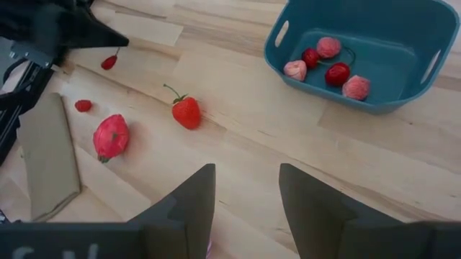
If the teal tupperware were turned to face the small red fruit seen at (186,110), would it be facing to the right or left in the photo?
Answer:
Left.
Were the teal tupperware swapped with the tiny red cherry seen at (311,57), would the teal tupperware move toward the left side of the frame?
Answer:
Yes.
For a loop over y counting down from height-1 in top-left-origin pixel coordinates, which is reached first, the small red fruit seen at (186,110) or the tiny red cherry seen at (311,57)?
Answer:
The small red fruit.
To move the tiny red cherry seen at (311,57) onto the spot of the small red fruit seen at (186,110) by the shortest path, which way does it go in the image, right or left?
Answer:
Left.
Calling sorted(objects, key=lambda o: o.y) on pixel coordinates with y pointing down, which is last, the small red fruit seen at (186,110) or the teal tupperware?
Answer:
The small red fruit.
